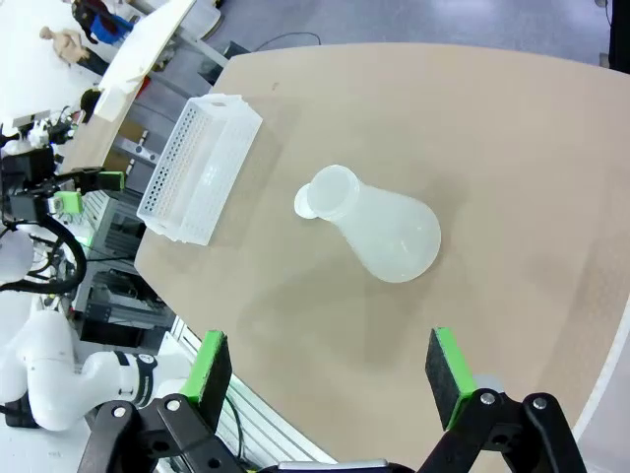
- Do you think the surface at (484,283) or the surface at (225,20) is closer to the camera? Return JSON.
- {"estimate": "surface at (484,283)"}
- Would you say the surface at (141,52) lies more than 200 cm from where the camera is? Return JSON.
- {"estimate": false}
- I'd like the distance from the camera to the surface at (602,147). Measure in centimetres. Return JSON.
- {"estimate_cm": 30.3}
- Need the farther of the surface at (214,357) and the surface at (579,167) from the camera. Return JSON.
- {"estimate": "surface at (579,167)"}
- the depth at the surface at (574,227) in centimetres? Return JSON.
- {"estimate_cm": 31.0}
